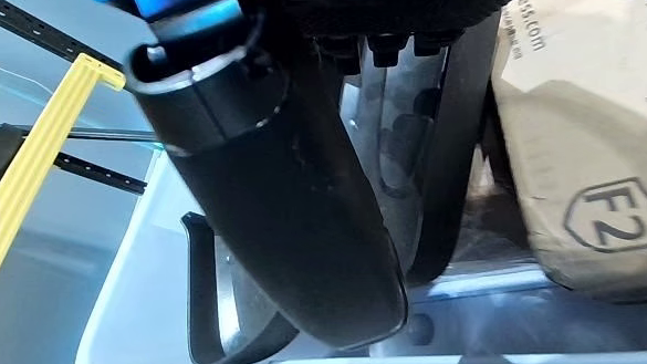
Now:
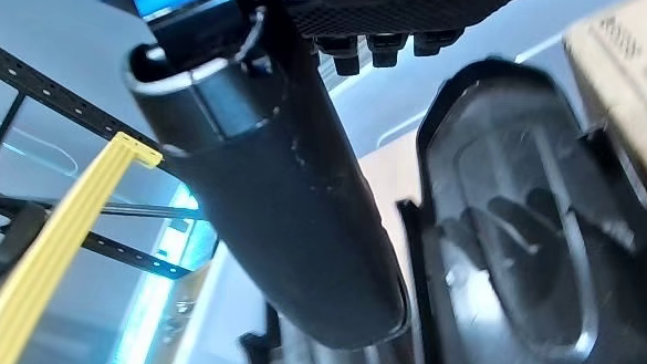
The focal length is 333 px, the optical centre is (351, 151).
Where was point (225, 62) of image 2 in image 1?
on the gripper
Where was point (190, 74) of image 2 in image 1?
on the gripper
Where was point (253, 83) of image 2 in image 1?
on the gripper
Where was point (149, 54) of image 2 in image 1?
on the gripper
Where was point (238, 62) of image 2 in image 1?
on the gripper
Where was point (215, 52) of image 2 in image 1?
on the gripper
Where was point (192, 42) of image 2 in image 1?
on the gripper
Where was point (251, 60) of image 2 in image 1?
on the gripper
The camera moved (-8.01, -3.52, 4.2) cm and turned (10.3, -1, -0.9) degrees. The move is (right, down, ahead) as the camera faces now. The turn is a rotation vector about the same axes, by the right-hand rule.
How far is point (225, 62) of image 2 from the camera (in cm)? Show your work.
In image 1: it moves with the camera, so can't triangulate
Depth ≈ 4.9 cm
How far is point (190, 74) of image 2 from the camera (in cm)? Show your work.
In image 1: it moves with the camera, so can't triangulate
Depth ≈ 4.8 cm
